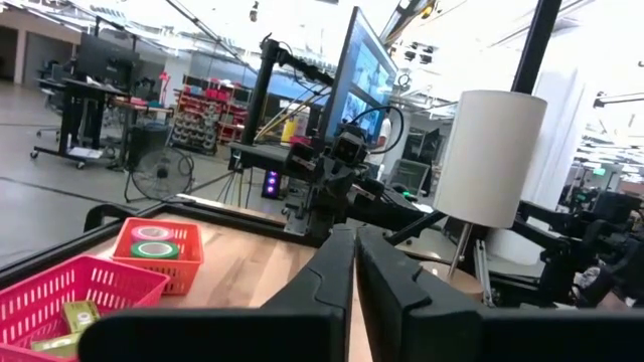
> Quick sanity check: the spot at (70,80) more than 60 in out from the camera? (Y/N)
Y
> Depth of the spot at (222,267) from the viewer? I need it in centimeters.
61 cm
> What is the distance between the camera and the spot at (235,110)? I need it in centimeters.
452 cm
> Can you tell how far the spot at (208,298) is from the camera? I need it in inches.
20 in
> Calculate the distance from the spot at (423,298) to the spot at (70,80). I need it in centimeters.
409 cm
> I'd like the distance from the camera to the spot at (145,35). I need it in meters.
4.48 m
